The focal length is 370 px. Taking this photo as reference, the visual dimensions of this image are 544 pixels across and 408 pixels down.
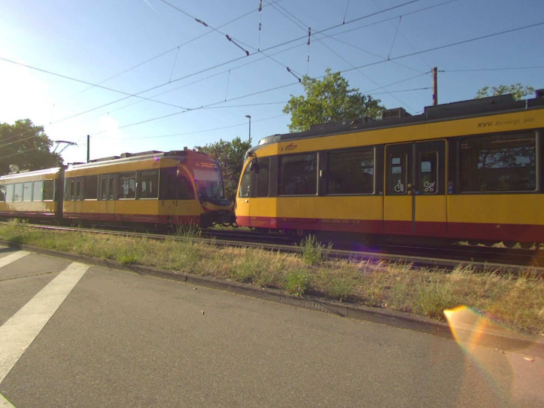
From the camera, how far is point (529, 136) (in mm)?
8728

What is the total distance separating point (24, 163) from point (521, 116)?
7931 centimetres

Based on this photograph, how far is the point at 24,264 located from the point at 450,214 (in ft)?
35.8

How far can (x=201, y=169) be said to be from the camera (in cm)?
1495

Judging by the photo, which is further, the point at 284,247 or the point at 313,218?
the point at 284,247

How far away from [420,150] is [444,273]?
311 centimetres

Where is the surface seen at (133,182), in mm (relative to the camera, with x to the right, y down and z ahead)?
(-6736, -1045, 17607)

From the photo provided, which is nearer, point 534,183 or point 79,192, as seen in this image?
point 534,183

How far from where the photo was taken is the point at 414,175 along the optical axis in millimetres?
9988

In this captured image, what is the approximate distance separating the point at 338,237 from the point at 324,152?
255cm

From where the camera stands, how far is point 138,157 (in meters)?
18.0

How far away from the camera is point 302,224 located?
469 inches

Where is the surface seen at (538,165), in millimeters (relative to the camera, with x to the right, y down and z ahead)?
(5756, -820, 8750)

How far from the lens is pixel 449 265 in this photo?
362 inches

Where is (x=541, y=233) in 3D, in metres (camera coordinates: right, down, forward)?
(5.68, 0.61, 8.59)

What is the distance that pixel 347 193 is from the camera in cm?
1114

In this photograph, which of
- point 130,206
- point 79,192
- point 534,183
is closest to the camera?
point 534,183

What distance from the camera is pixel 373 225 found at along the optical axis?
10629mm

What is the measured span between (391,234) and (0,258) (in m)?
11.1

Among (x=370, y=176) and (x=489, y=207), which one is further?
(x=370, y=176)

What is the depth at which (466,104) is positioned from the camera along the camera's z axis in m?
9.85

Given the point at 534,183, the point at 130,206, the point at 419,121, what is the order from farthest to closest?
1. the point at 130,206
2. the point at 419,121
3. the point at 534,183

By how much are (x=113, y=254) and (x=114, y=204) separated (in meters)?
10.3
